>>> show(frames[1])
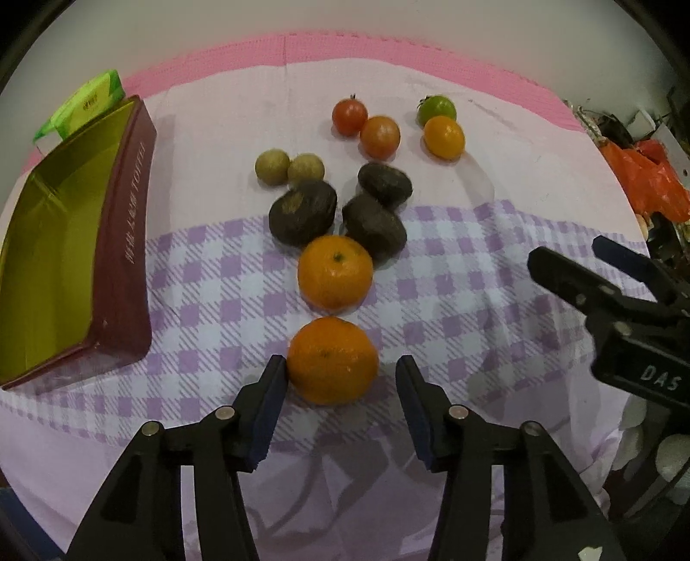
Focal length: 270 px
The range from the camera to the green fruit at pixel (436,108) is 18.2 centimeters.
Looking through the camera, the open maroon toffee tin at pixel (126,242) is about 11.7 centimeters away.
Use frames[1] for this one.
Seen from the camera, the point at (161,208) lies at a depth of 15.4 centimeters.
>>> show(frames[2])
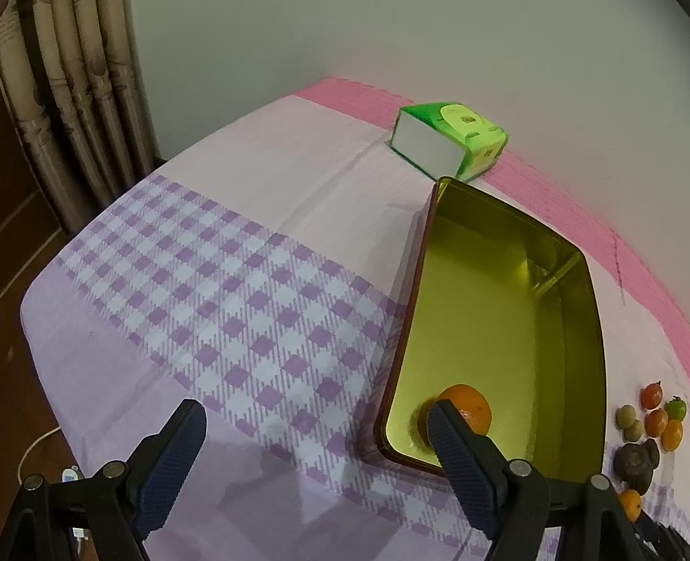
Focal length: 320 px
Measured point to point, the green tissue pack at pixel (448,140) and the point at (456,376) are 23.9 centimeters apart.
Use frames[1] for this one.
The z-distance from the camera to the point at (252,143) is 18.0 centimeters.
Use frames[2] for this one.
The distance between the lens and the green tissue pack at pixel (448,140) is 30.5 centimeters.
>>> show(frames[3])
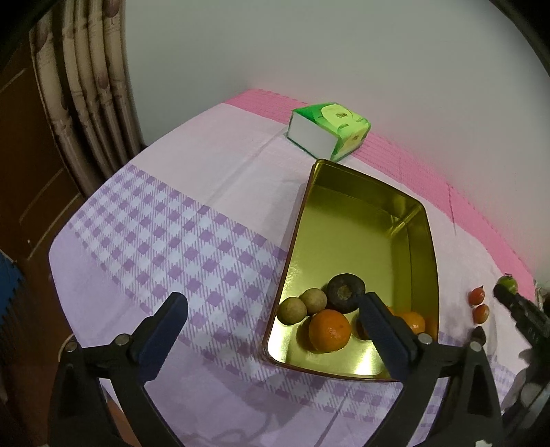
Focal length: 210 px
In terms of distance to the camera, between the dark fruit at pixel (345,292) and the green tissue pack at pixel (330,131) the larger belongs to the green tissue pack.
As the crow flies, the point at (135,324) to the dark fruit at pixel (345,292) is 20.8 centimeters.
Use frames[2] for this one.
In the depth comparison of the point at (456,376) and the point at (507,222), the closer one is the point at (456,376).
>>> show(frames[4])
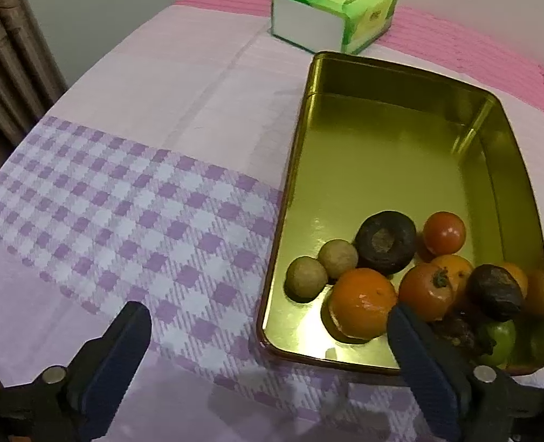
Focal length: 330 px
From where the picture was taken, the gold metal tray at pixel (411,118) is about 27.8 centimeters away.
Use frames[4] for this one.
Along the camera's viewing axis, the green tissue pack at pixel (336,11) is 27.3 centimeters out.
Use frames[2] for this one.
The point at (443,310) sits 24.1 centimeters from the camera.
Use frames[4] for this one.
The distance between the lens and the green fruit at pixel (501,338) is 15.2 centimeters.
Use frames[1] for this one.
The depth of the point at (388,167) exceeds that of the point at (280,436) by 3.5 centimeters.
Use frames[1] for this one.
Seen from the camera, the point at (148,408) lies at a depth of 11.2 centimeters.
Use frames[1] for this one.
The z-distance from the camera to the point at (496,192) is 17.4 centimeters.
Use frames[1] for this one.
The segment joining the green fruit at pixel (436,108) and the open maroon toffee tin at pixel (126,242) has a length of 25.7 centimeters.
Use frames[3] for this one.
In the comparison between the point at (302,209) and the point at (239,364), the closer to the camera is the point at (239,364).
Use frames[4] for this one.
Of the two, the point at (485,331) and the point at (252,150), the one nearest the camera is the point at (485,331).
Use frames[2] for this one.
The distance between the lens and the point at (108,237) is 22.7 centimeters.
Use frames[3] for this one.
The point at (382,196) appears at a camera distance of 27.1 centimeters.
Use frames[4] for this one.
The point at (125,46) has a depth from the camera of 34.6 centimeters.
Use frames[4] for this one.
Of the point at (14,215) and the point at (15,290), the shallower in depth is the point at (15,290).
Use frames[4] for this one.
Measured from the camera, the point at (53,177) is 24.8 centimeters away.
